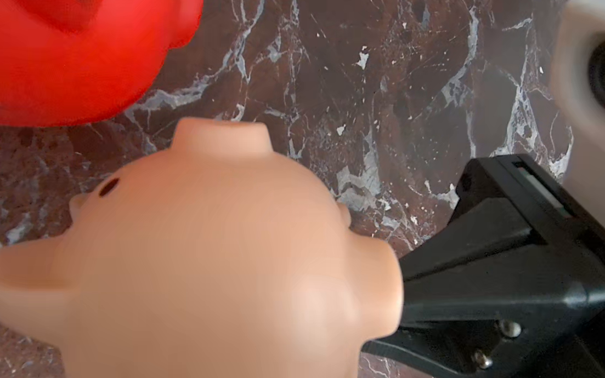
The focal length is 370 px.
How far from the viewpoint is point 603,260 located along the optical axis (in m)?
0.13

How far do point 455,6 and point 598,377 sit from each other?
0.28m

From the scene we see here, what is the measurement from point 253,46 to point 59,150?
113 mm

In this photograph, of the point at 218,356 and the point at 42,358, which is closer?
the point at 218,356

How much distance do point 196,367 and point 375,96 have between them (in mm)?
222

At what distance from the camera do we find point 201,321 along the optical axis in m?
0.08

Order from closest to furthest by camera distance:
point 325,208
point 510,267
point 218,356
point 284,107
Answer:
point 218,356 < point 325,208 < point 510,267 < point 284,107

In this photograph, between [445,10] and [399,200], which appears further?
[445,10]

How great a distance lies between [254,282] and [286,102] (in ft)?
0.51

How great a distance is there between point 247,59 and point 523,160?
14.3 cm

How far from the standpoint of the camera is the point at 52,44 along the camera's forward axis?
3.32 inches

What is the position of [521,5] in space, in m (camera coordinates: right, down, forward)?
(0.205, -0.159, 0.391)

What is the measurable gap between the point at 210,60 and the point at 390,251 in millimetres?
139

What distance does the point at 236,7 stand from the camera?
0.21 metres

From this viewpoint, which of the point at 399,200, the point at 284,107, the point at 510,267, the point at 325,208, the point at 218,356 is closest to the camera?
the point at 218,356

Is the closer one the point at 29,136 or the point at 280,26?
the point at 29,136

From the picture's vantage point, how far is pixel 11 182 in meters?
0.14

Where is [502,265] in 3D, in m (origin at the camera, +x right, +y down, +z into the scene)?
(0.066, 0.025, 0.128)

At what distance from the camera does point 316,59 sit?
23.9cm

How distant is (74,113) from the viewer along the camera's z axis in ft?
0.36

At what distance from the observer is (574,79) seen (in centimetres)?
10.4

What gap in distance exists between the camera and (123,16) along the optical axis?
9.2 cm

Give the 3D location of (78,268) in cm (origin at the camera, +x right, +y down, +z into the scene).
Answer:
(-5.5, 1.8, 8.4)
